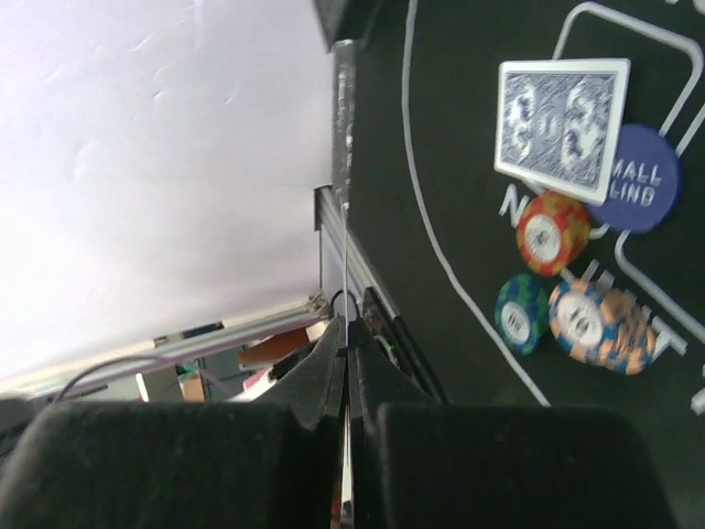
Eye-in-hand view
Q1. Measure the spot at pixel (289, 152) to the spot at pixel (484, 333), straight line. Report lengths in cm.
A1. 42.1

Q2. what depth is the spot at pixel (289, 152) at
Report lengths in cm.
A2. 64.2

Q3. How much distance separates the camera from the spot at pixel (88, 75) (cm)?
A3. 47.5

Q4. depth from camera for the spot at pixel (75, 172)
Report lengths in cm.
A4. 54.7

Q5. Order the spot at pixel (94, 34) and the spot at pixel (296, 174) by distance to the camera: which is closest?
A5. spot at pixel (94, 34)

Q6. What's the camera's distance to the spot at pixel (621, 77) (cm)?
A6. 18.3

